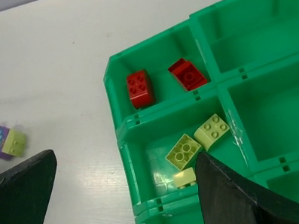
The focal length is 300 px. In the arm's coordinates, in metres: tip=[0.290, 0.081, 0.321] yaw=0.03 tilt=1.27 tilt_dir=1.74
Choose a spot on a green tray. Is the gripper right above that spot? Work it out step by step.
Green tray: pixel (111, 92)
Going straight down, the gripper lands at: (223, 206)
Offset right in the picture ≈ -0.154 m
Offset up in the picture ≈ 0.184 m
Picture right, in the arm's axes = (cos(yaw), sin(yaw)) = (cos(0.03), sin(0.03)) = (1.000, 0.030)
Picture up, in the arm's axes = (-sin(yaw), cos(yaw)) = (-0.030, 1.000)
Move = offset right × picture right + offset up × picture up = -0.154 × (1.000, 0.030) + 0.184 × (-0.030, 1.000) = (-0.160, 0.179) m
New position = tip + move = (0.290, 0.081) + (-0.160, 0.179) = (0.130, 0.260) m
Distance to move = √((-0.160)² + 0.179²) = 0.240 m
Lined up (within 0.02 m)? 0.240 ≥ 0.02, so no
